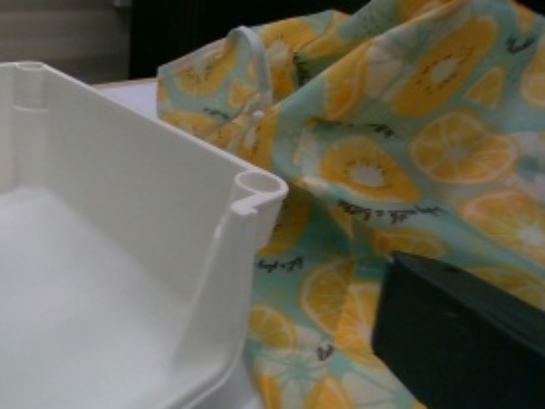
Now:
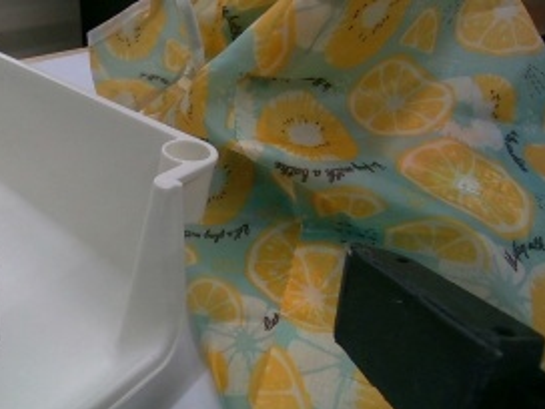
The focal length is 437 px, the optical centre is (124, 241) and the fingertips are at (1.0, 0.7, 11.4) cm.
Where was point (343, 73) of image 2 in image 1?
[406, 122]
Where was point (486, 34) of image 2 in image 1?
out of view
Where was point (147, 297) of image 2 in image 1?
[209, 317]
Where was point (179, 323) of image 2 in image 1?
[239, 344]
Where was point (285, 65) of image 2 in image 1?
[352, 111]
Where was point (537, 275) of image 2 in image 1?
out of view
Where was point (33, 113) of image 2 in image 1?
[105, 137]
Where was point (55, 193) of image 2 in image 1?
[117, 214]
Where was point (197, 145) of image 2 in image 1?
[268, 178]
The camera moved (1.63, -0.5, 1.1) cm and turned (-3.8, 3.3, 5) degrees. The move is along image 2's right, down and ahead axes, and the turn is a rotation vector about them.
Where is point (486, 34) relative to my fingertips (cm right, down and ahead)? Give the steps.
In image 1: out of view, so can't triangulate
Depth by eye ≈ 20.6 cm
Right of the camera ≈ 17.3 cm
Down from the camera ≈ -9.8 cm
From the fingertips = (right, down, depth) - fingertips = (17.3, -9.8, 20.6) - (1.0, 0.7, 11.4) = (16.3, -10.5, 9.2) cm
Between the fingers? no
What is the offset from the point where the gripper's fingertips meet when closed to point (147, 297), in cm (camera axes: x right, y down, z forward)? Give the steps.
In image 1: (209, 317)
Lens distortion: small
Corrected for the turn = (209, 317) rotated by (3.8, -3.3, -5) degrees = (187, 280)
Disparity in x = 187 - 147 = 40 px
Pixels from centre = 187 - 124 = 63 px
Depth = (focal length * move right - pixels from centre * move ahead) / disparity = (437 * 1.63 - 63 * 1.1) / 40 = (712.31 - 69.3) / 40 = 643.01 / 40 = 16.1 cm
Right of the camera = (x - centre x) * depth / focal length = (147 - 124) * 16.1 / 437 = 0.8 cm
Down from the camera = (y - centre y) * depth / focal length = (297 - 241) * 16.1 / 437 = 2.1 cm
From the fingertips = (right, down, depth) - fingertips = (0.8, 2.1, 16.1) - (1.0, 0.7, 11.4) = (-0.2, 1.4, 4.7) cm
Between the fingers? no
